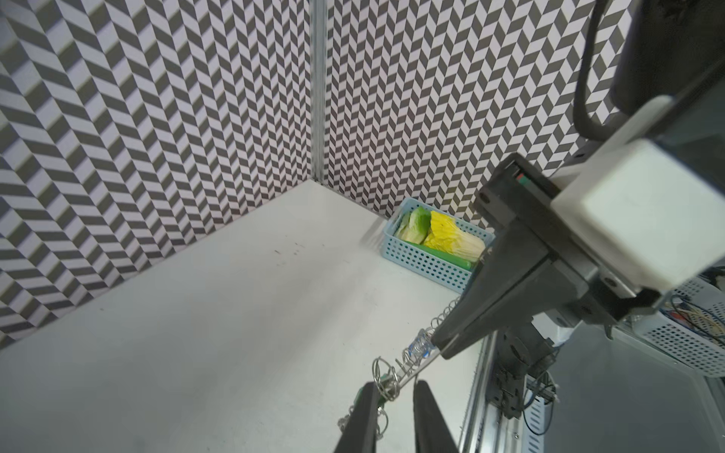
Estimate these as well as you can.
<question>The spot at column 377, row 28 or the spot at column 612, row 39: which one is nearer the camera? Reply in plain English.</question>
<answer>Comparing the spot at column 377, row 28 with the spot at column 612, row 39, the nearer to the camera is the spot at column 612, row 39.</answer>
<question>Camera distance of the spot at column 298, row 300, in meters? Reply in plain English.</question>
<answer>Seen from the camera, the spot at column 298, row 300 lies at a depth of 0.557 metres.</answer>
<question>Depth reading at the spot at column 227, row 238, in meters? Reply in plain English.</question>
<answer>The range from the camera to the spot at column 227, row 238 is 0.640 metres.</answer>
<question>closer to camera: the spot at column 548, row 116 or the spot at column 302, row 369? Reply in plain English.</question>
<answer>Between the spot at column 548, row 116 and the spot at column 302, row 369, the one closer to the camera is the spot at column 302, row 369.</answer>
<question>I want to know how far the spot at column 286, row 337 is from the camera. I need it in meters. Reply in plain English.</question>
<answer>The spot at column 286, row 337 has a depth from the camera of 0.495 metres.</answer>
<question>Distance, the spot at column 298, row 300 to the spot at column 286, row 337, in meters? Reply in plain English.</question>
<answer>The real-world distance between the spot at column 298, row 300 and the spot at column 286, row 337 is approximately 0.083 metres.</answer>
